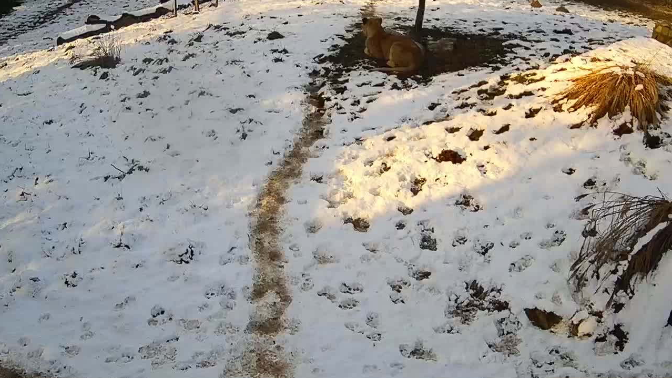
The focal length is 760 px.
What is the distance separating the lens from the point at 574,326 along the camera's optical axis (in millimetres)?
5924

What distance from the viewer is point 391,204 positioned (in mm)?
7332

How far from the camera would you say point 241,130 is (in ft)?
29.2

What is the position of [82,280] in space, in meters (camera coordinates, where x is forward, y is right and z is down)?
(6.79, -2.23, 0.80)

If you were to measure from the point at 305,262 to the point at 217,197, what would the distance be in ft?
4.79

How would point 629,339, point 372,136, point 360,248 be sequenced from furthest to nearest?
1. point 372,136
2. point 360,248
3. point 629,339

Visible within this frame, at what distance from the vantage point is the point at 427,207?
7205mm

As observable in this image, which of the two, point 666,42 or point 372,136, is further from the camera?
point 666,42

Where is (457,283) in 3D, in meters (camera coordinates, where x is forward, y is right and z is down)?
(6.41, 1.02, 0.79)

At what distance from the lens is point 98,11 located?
16.8m

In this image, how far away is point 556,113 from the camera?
803cm

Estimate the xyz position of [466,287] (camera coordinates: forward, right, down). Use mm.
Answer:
(6375, 1092, 819)

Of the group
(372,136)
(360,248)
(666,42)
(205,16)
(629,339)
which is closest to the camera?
(629,339)

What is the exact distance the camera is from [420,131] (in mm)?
8267

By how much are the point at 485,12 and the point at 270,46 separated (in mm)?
3865

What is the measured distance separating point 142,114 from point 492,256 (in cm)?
504

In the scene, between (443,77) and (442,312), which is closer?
(442,312)

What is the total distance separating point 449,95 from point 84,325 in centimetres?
488

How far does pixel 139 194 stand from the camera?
795 centimetres

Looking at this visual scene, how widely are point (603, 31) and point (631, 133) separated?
4.46m

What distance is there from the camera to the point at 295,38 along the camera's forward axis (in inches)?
436

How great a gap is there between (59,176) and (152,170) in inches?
40.3

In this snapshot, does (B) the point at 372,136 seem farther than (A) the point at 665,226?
Yes
